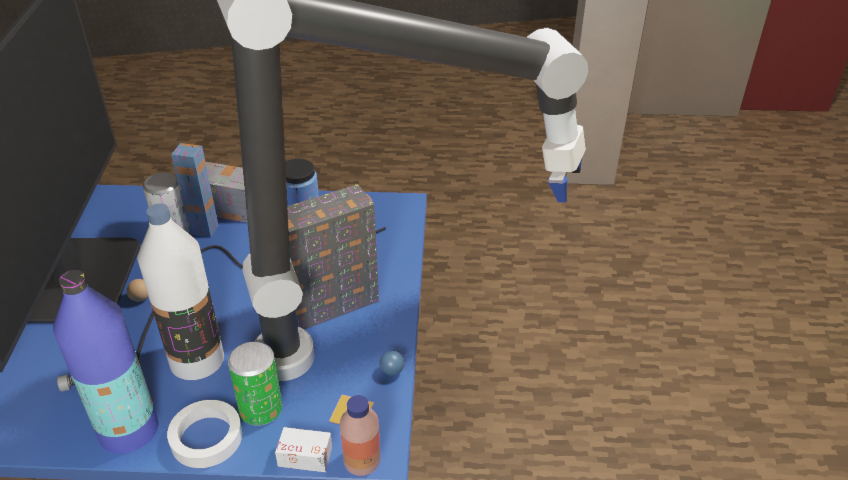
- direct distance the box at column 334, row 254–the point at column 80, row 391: 43 cm.
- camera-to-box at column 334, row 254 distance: 133 cm.
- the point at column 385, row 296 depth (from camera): 146 cm.
